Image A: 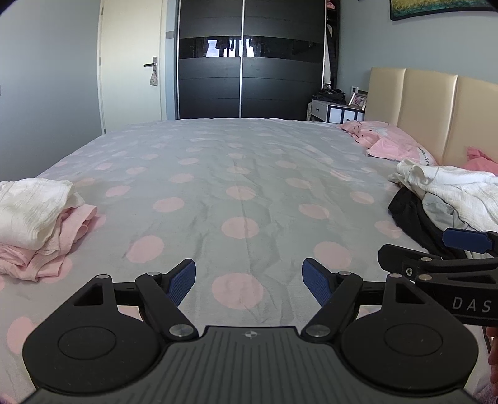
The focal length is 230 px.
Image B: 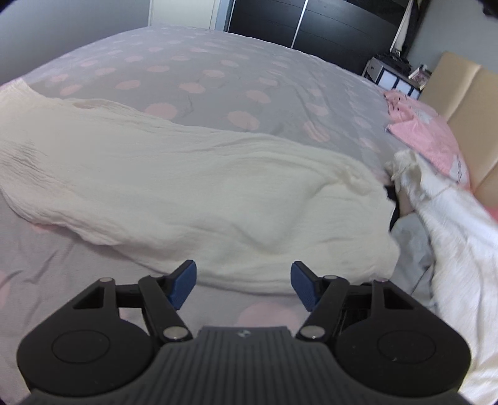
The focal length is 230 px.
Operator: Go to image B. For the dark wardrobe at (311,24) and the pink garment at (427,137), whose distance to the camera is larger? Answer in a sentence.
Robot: The farther one is the dark wardrobe.
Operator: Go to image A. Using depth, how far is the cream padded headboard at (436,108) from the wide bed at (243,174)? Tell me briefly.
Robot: Somewhere around 1.14 m.
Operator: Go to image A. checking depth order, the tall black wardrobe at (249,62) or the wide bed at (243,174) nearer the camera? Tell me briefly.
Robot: the wide bed
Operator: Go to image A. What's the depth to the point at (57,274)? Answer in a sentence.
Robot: It's roughly 0.28 m from the lens.
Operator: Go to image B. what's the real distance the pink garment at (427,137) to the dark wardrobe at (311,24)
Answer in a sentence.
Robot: They're about 1.75 m apart.
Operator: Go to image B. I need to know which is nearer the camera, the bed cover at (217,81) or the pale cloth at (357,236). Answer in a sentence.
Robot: The pale cloth is nearer.
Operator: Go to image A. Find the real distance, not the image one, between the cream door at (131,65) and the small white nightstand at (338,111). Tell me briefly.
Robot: Best guess: 2.19 m.
